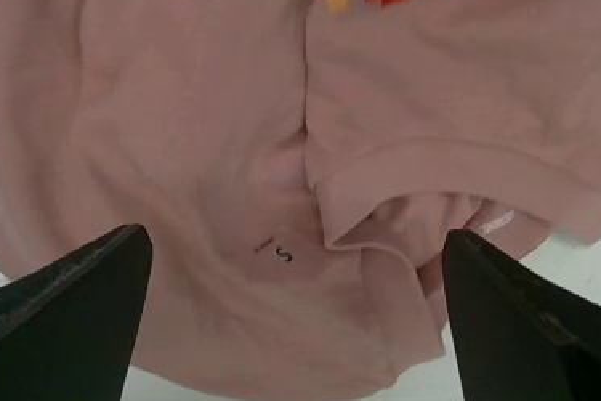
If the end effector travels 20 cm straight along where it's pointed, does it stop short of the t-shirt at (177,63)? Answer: no
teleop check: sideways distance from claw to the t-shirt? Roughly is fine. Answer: left: 4 cm
